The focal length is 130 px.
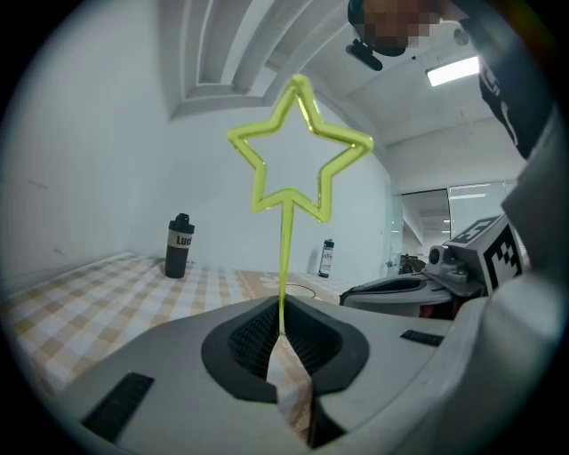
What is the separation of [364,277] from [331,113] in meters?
1.852

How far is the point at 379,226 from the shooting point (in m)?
1.559

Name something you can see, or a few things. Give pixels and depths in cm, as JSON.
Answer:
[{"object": "yellow star stick", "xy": [298, 150], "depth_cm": 87.6}]

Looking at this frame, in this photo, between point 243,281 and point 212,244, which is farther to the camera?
point 212,244

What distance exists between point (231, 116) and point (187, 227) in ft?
2.369

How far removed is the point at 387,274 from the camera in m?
1.720

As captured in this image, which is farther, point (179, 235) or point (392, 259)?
point (392, 259)

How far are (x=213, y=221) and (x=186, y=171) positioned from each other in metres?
0.289

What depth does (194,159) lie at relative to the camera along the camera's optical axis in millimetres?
562

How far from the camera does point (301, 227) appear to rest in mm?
882

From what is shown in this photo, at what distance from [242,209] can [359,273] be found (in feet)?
4.325

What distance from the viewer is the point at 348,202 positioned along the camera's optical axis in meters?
1.179

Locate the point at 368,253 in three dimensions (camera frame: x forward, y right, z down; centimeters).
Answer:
(138.4, 96.4, 30.4)

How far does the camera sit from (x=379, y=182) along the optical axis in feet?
5.365

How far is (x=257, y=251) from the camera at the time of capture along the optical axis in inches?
28.45

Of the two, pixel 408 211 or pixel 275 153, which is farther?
pixel 408 211

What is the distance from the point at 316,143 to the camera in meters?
0.974

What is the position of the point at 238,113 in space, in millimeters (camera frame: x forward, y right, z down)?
(669, -290, -720)
